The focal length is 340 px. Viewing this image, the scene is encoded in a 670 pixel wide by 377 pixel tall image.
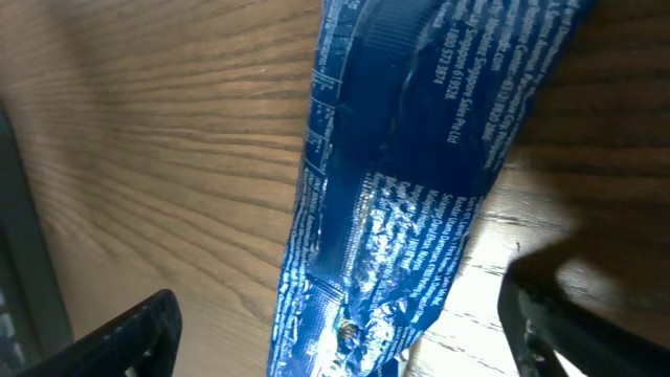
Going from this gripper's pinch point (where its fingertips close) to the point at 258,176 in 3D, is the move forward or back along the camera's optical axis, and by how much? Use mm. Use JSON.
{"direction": "forward", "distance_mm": 49}

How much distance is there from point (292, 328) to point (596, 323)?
0.08 m

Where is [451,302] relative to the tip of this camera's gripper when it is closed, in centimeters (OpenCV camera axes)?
(3.8, 0.1, 1.2)

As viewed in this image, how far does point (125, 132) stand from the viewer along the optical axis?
203mm

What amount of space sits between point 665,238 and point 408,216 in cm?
5.5

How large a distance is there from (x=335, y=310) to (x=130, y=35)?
0.564 feet

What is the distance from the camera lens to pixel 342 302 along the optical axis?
9.6cm

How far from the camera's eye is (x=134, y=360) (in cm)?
7.5

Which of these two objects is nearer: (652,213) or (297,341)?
(652,213)

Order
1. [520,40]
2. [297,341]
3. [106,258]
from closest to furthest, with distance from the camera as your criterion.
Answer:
[520,40]
[297,341]
[106,258]

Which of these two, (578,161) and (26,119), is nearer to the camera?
(578,161)

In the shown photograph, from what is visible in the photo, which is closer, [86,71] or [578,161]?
[578,161]

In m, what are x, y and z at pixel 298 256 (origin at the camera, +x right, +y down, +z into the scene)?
(-0.010, 0.021, 0.102)

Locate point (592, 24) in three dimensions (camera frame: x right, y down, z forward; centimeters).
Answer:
(5.5, -3.4, 7.1)

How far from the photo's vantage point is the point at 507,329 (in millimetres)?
93

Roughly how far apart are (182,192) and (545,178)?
166 millimetres

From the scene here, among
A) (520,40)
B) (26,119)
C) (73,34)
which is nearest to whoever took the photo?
(520,40)

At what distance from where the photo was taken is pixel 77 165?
261 millimetres

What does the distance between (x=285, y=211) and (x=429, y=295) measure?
7.0 cm

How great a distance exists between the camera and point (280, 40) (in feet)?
0.39

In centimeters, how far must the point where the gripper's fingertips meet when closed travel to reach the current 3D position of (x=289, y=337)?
2.8

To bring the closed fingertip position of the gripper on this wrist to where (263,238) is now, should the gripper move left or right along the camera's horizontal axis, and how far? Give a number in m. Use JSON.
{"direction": "left", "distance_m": 0.031}

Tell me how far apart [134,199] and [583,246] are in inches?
9.18

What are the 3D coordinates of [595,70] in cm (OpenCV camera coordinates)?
(5.7, -2.5, 7.3)

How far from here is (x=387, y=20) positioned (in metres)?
0.07

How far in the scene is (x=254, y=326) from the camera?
174 mm

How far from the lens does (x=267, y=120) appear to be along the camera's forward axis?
0.436ft
